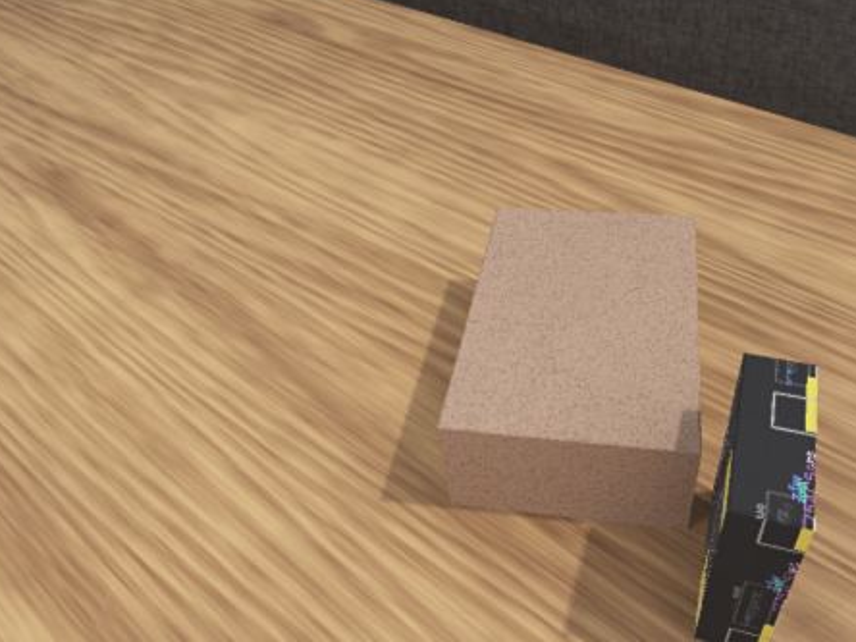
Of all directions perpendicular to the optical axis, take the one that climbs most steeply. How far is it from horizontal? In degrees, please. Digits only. 46
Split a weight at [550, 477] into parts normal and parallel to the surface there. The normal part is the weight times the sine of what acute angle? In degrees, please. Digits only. 0
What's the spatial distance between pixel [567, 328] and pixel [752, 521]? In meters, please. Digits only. 0.120
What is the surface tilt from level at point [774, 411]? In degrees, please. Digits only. 0
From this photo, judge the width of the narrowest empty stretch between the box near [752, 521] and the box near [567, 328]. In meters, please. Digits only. 0.008
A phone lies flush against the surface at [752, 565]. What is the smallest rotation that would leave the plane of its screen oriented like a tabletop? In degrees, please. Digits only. 90
